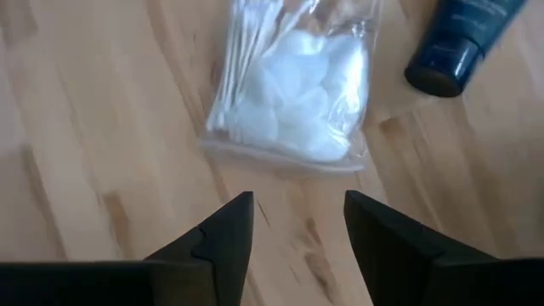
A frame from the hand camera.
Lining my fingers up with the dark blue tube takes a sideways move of 3.0 inches right.
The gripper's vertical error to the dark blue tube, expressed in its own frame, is 2.4 inches up.
